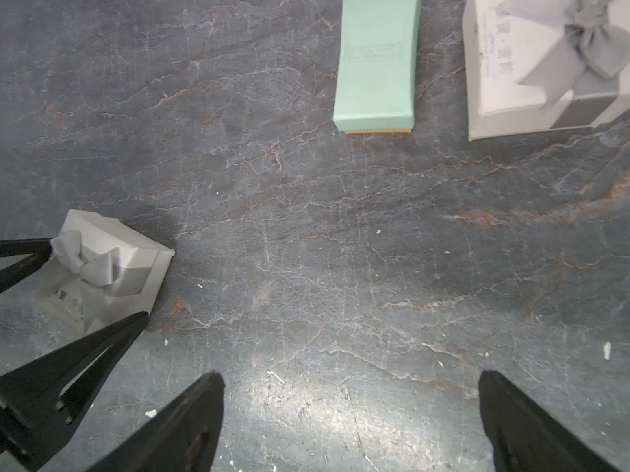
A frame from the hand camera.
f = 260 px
**A person stands opposite the camera, facing it. Is 'reach right from the mint-green block at [379, 25]' the right advice for getting the grey bow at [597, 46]?
A) no
B) yes**
A)

**In a Ken Burns effect going from the mint-green block at [379, 25] to the grey bow, does the view drift left or right?
A) right
B) left**
A)

